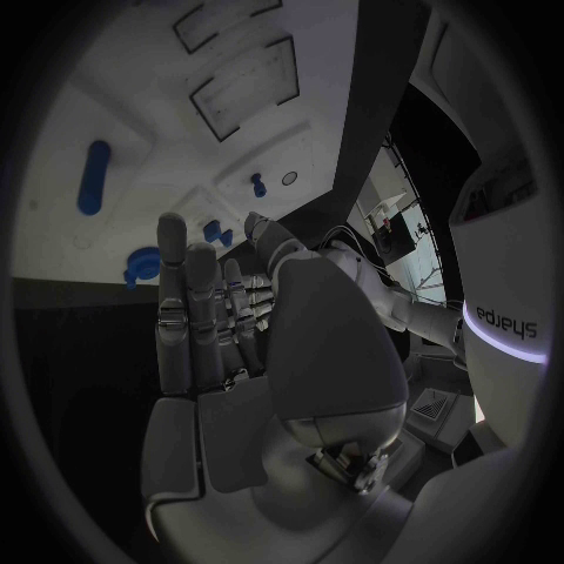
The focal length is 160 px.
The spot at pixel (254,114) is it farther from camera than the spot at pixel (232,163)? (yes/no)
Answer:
no
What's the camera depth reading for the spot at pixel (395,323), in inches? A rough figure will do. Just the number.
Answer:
18
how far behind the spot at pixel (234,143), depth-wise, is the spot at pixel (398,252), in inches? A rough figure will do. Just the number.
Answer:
50
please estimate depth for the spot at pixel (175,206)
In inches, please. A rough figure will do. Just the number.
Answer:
6
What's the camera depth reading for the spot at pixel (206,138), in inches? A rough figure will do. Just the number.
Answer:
4
